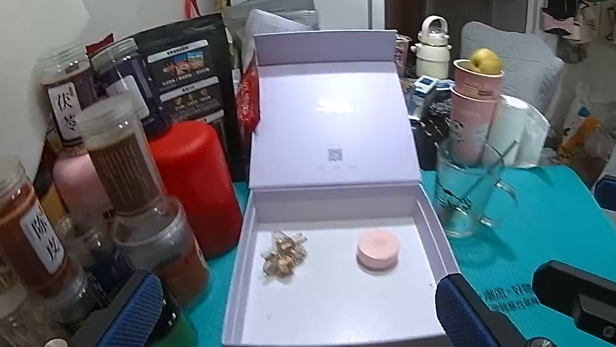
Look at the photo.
1. Which way in the image would the red canister need to slide to cover the paper roll, right or left?
Right
2. Suppose the paper roll gets towed away from the red canister. Which side of the paper roll is at the front, left or right?
Right
3. Which direction of camera yaw, right or left, would bring the black pouch closer to the middle of the image?
Left
4. If the black pouch is tapped gently on its right side as the camera sees it, so it shifts a bit, are the gold hair clip and the black pouch further apart or closer together afterwards?
Further apart
